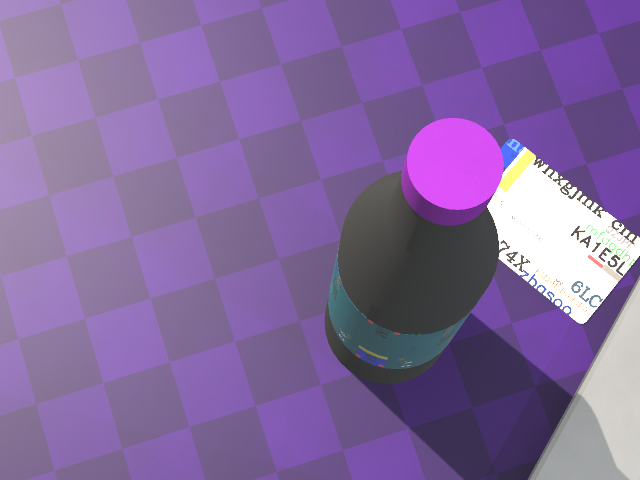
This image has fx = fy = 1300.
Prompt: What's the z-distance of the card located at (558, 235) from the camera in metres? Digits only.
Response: 0.637

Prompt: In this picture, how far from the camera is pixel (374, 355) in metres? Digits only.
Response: 0.557

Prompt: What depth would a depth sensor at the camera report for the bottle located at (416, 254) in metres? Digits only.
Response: 0.448

